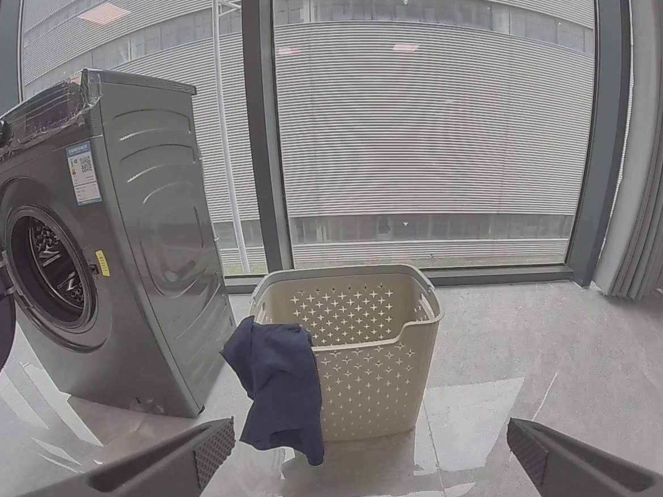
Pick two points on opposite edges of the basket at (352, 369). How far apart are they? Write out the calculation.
True size ≈ 42.6 cm
Edges: (341, 266), (360, 440)
Size in the image = √((360 − 341)² + (440 − 266)²) = 175 px
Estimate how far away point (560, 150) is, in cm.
114.8
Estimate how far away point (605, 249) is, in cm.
116.7
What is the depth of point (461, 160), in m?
1.168
